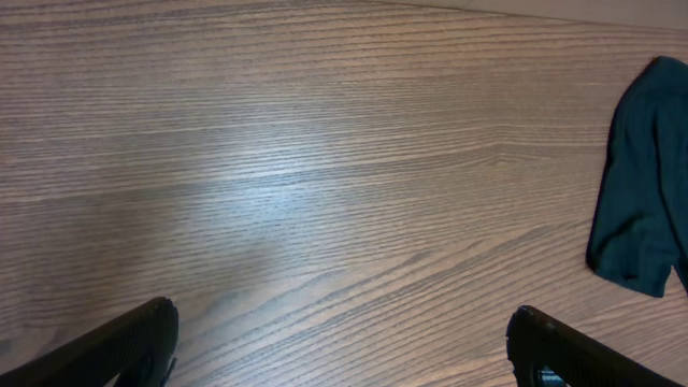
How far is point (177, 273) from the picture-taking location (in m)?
0.271

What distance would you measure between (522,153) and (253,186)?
1.017 ft

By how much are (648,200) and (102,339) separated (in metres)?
0.618

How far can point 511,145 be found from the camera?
40.1 cm

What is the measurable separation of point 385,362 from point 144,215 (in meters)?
0.247

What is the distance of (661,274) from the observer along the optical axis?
1.536 feet

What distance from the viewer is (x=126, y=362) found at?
0.075 m

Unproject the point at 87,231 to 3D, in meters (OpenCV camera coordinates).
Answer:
(-0.187, 0.027, 0.252)

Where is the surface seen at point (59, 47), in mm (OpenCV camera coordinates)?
(-209, -107, 252)

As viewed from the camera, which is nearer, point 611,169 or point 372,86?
point 372,86

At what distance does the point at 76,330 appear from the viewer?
246mm

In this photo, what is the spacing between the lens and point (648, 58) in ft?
1.663

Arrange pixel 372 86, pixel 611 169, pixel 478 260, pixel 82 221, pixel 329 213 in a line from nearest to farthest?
1. pixel 82 221
2. pixel 329 213
3. pixel 372 86
4. pixel 478 260
5. pixel 611 169

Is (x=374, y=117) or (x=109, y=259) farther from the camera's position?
(x=374, y=117)

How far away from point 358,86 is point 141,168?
0.201 m

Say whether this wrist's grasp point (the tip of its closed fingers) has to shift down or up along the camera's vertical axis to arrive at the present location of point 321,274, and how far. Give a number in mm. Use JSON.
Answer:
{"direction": "down", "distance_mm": 38}

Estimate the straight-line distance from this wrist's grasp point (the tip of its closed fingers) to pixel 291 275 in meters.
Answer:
0.215

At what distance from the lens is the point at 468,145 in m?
0.379

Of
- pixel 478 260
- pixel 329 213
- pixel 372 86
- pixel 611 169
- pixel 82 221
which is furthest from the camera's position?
pixel 611 169

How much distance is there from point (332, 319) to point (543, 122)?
13.41 inches

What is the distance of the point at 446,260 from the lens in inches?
14.18

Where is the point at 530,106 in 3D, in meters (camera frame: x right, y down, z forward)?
(0.222, -0.105, 0.416)

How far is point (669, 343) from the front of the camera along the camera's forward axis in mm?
483

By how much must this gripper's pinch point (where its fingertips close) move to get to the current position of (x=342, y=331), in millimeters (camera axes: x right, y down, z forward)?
(-2, 90, 220)

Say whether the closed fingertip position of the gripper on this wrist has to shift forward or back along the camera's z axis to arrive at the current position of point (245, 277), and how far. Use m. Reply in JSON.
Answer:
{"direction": "forward", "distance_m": 0.194}

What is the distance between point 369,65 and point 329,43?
0.143 ft

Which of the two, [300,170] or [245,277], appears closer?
[245,277]
